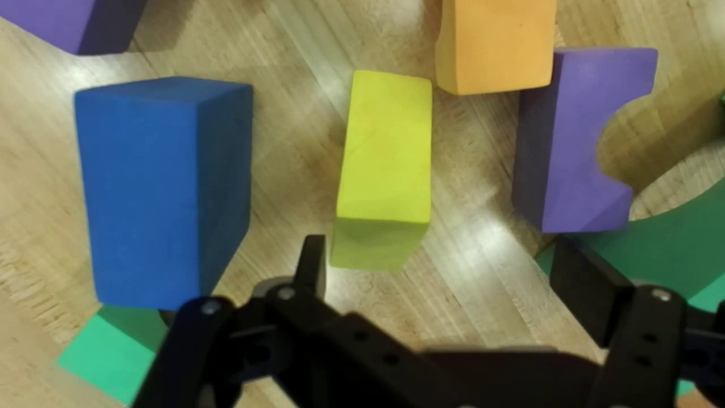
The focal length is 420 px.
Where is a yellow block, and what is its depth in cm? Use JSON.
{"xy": [387, 158], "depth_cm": 17.4}
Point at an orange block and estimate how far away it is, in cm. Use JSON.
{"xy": [499, 51], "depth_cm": 15.7}
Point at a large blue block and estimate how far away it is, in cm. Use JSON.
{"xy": [147, 192], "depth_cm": 13.4}
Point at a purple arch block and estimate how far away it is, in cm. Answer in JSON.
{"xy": [588, 130], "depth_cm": 16.8}
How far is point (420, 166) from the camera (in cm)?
17.4
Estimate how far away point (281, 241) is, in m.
0.225
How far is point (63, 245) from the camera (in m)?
0.225
